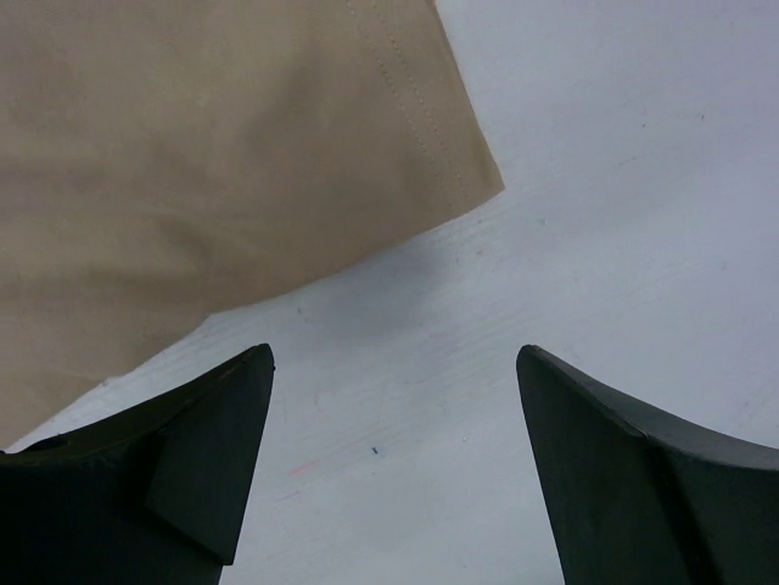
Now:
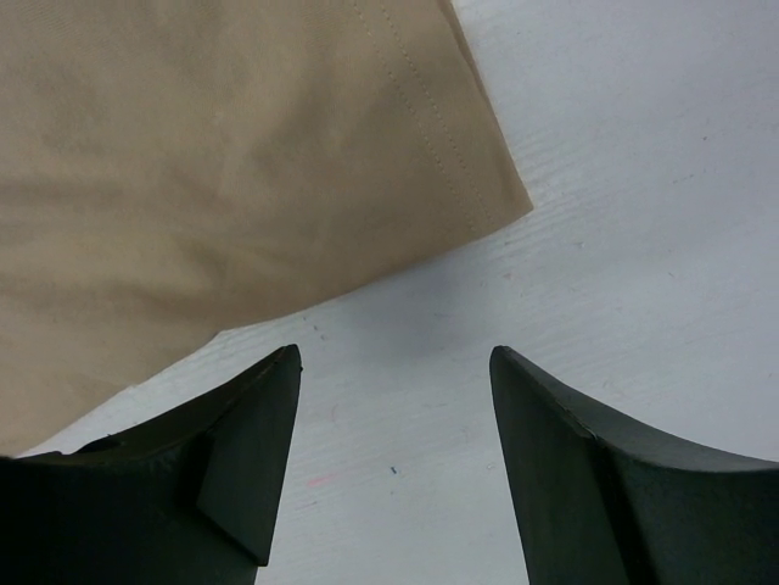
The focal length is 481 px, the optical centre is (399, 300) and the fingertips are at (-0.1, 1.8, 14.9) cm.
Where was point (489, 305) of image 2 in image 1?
[464, 281]
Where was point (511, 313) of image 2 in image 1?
[484, 288]
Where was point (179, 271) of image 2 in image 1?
[164, 255]
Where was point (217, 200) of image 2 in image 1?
[205, 181]
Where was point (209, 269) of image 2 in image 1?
[196, 253]
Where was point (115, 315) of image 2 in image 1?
[95, 302]
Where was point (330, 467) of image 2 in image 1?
[312, 453]
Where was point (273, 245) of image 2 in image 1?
[261, 227]
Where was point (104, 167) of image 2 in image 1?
[80, 147]
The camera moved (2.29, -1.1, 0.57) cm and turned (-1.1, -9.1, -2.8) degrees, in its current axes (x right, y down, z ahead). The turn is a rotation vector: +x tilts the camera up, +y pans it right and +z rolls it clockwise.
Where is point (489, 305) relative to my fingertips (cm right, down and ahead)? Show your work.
In image 1: (464, 281)
Lens distortion: small
With the camera's turn undone = (464, 281) rotated by (1.1, 9.1, 2.8) degrees = (545, 276)
Disparity in x = 545 - 489 = 56 px
Pixels from centre = 545 - 399 = 146 px
Depth = (focal length * move right - pixels from centre * move ahead) / disparity = (481 * 2.29 - 146 * 0.57) / 56 = (1101.49 - 83.22) / 56 = 1018.27 / 56 = 18.2 cm
Right of the camera = (x - centre x) * depth / focal length = (489 - 399) * 18.2 / 481 = 3.4 cm
Down from the camera = (y - centre y) * depth / focal length = (305 - 300) * 18.2 / 481 = 0.2 cm
From the fingertips = (right, down, depth) - fingertips = (3.4, 0.2, 18.2) - (-0.1, 1.8, 14.9) = (3.5, -1.6, 3.3) cm
Between the fingers? no
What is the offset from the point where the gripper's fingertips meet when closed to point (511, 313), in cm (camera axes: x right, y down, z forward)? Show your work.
In image 1: (484, 288)
Lens distortion: small
With the camera's turn undone = (484, 288) rotated by (1.1, 9.1, 2.8) degrees = (567, 284)
Disparity in x = 567 - 511 = 56 px
Pixels from centre = 567 - 399 = 168 px
Depth = (focal length * move right - pixels from centre * move ahead) / disparity = (481 * 2.29 - 168 * 0.57) / 56 = (1101.49 - 95.76) / 56 = 1005.73 / 56 = 18.0 cm
Right of the camera = (x - centre x) * depth / focal length = (511 - 399) * 18.0 / 481 = 4.2 cm
Down from the camera = (y - centre y) * depth / focal length = (313 - 300) * 18.0 / 481 = 0.5 cm
From the fingertips = (right, down, depth) - fingertips = (4.2, 0.5, 18.0) - (-0.1, 1.8, 14.9) = (4.3, -1.3, 3.1) cm
Between the fingers? no
